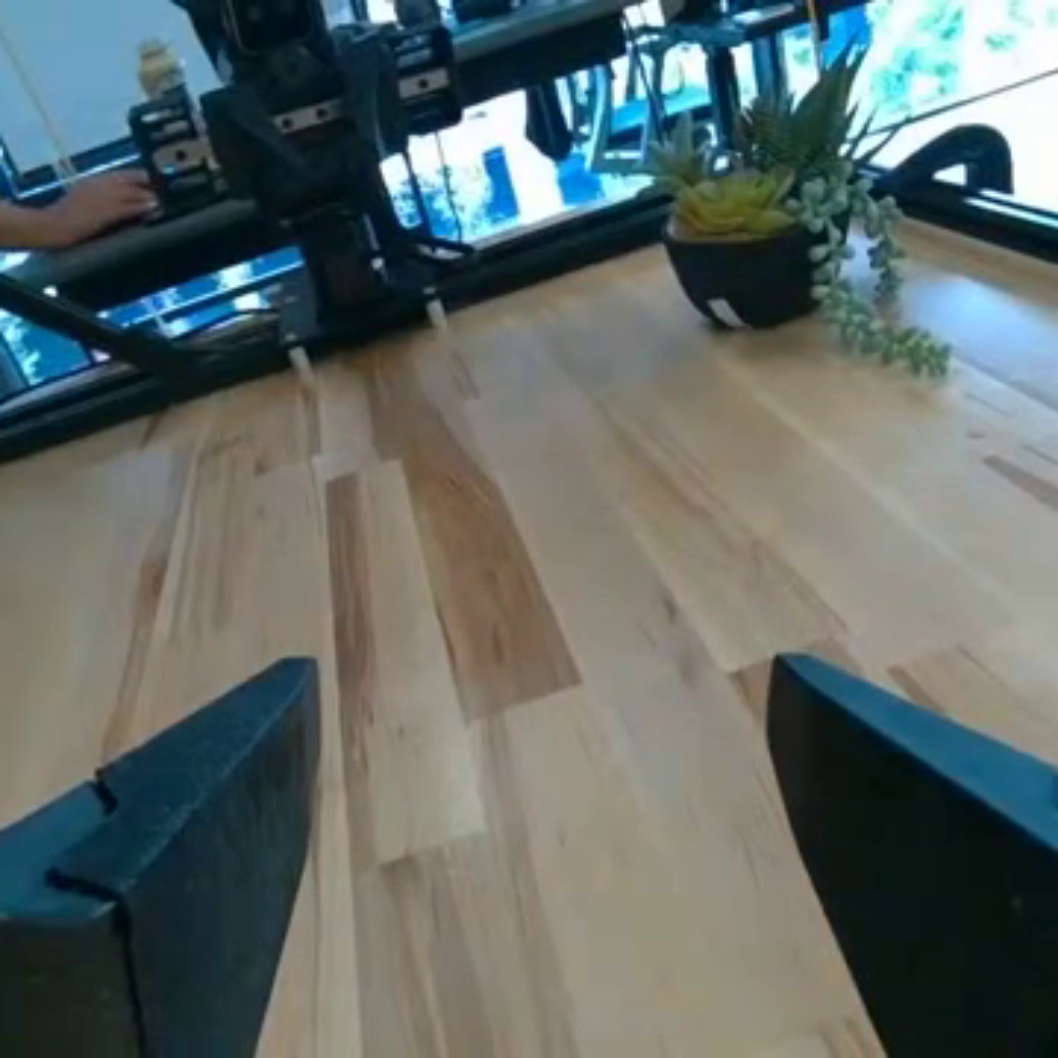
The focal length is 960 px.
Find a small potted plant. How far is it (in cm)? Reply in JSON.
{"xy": [777, 195], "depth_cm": 49.9}
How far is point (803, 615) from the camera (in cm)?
33.0
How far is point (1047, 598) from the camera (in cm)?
30.4
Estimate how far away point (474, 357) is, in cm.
63.3
